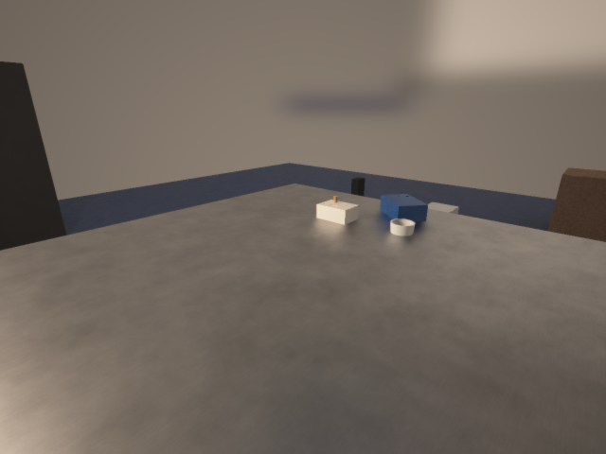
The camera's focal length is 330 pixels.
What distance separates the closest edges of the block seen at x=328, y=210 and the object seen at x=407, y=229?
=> 9 centimetres.
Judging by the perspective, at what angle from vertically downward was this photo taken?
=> 71°.
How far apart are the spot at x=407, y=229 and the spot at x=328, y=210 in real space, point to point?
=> 17 centimetres.
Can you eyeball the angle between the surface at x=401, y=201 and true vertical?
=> 89°.
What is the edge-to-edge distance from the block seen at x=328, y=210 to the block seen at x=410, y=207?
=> 7 centimetres.
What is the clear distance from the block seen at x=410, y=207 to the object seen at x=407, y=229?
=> 4 centimetres.
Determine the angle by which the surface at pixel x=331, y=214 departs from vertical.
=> 0°.
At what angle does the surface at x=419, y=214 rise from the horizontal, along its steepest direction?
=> 90°.
